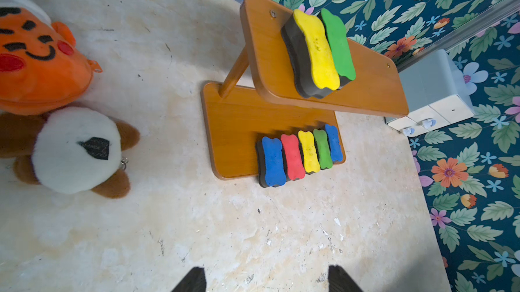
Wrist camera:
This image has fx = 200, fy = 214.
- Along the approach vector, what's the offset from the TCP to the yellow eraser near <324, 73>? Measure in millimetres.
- About 127 millimetres, forward only.
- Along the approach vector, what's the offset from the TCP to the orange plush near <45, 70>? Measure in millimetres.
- About 110 millimetres, forward only.
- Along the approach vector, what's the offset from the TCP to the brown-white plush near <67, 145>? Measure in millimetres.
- About 92 millimetres, forward only.
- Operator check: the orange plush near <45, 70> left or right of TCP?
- Left.
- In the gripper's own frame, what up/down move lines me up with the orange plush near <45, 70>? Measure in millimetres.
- In the end effector's frame, the vertical correction needed to align with the orange plush near <45, 70> is 82 millimetres up.
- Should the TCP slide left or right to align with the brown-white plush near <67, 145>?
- I'd say left.
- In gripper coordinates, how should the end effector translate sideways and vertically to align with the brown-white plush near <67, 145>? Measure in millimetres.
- It's 172 millimetres left and 28 millimetres up in the gripper's frame.
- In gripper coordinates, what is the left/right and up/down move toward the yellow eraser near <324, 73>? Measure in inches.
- In gripper coordinates, pointing the fingers straight at the yellow eraser near <324, 73> calls for a shift of 1.9 inches right and 3.1 inches up.
